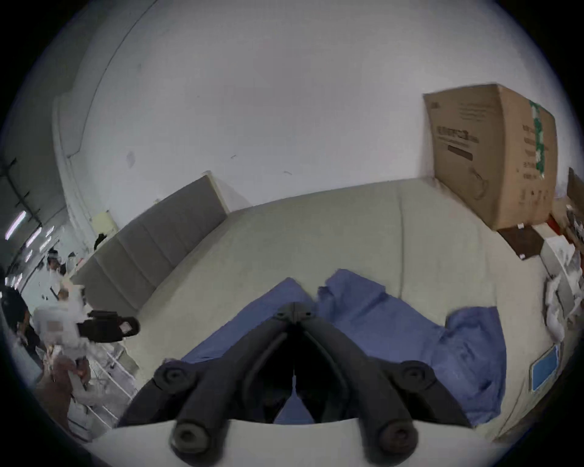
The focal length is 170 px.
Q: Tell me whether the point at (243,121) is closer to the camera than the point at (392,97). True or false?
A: false
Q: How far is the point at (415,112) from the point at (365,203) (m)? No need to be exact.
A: ~0.65 meters
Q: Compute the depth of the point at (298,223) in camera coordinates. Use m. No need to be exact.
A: ~0.79 meters
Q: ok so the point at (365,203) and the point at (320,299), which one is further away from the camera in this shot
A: the point at (365,203)
